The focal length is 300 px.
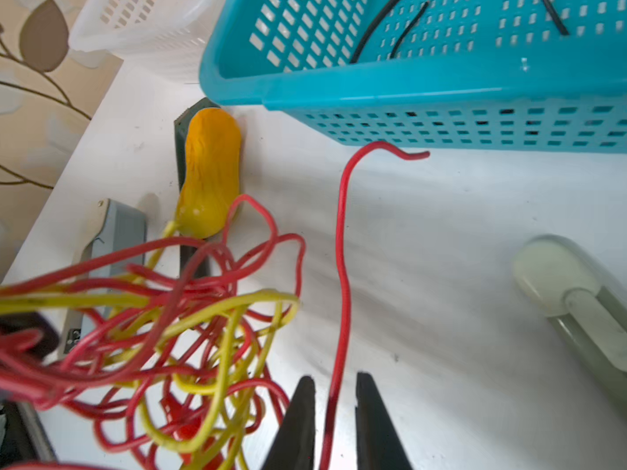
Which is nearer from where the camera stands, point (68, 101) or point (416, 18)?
point (416, 18)

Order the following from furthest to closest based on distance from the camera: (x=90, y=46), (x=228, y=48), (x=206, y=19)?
(x=90, y=46) > (x=206, y=19) > (x=228, y=48)

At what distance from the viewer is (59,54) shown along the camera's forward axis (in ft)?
1.762

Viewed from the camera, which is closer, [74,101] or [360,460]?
[360,460]

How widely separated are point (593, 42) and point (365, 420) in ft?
0.350

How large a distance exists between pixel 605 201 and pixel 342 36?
206 millimetres

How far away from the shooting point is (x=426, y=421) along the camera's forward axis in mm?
157

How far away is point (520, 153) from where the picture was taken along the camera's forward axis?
6.54 inches

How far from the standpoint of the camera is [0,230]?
21.65 inches

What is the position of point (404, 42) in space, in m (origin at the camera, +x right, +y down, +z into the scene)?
(0.075, -0.147, 0.231)

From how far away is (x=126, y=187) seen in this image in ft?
1.313

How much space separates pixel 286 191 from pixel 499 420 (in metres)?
0.198

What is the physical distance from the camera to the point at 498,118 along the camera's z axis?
0.127m

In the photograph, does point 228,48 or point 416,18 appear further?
point 416,18

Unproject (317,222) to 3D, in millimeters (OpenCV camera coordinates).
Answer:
(5, -9, 228)

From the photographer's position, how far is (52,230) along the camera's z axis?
1.564 feet

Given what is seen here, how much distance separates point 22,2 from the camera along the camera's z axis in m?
0.489

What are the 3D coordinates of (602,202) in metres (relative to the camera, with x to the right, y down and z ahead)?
(0.148, -0.015, 0.140)

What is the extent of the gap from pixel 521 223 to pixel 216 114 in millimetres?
259

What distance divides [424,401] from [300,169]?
7.06 inches

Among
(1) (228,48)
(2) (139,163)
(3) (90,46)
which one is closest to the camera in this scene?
(1) (228,48)

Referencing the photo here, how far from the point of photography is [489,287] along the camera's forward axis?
157mm

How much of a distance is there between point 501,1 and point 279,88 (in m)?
0.189
